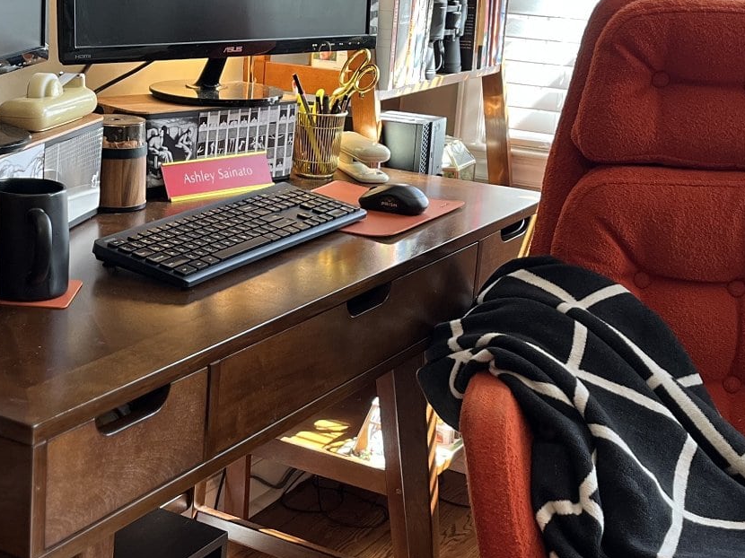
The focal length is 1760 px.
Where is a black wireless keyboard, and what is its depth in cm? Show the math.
Location: (225, 235)
Edge pixels: (100, 260), (362, 210)
Size in pixels = √((362 − 100)² + (260 − 210)²) = 267 px
Actual size ≈ 29.3 cm
Distance = focal length × actual size / size in pixels = 1760 × 29.3 / 267 = 193.1 cm
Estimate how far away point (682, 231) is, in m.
2.155
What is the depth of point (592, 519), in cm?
175.0
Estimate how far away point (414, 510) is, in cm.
242.0
